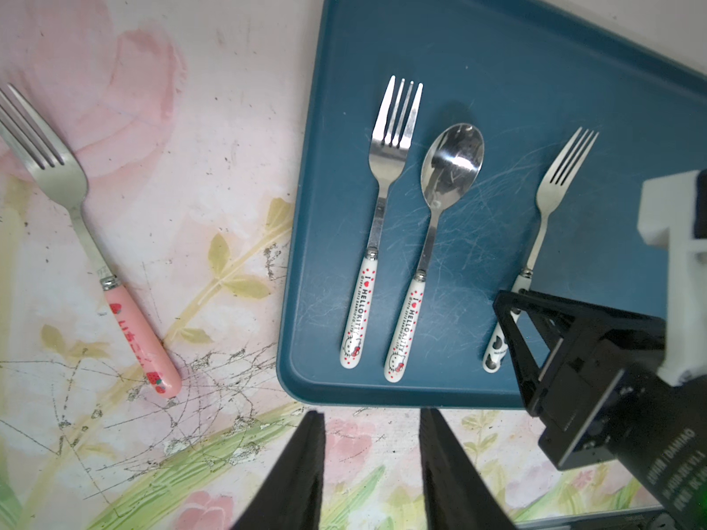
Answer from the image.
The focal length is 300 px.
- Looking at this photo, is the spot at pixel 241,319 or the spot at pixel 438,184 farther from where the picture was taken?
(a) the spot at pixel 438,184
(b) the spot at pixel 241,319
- b
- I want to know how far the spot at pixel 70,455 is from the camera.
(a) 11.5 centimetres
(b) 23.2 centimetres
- b
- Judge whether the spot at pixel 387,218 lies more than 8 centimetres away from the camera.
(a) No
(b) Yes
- b
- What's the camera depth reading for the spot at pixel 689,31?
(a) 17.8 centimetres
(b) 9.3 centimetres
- a
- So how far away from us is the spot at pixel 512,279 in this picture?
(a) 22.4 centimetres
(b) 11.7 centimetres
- a
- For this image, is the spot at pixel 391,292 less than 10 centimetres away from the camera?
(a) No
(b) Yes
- a
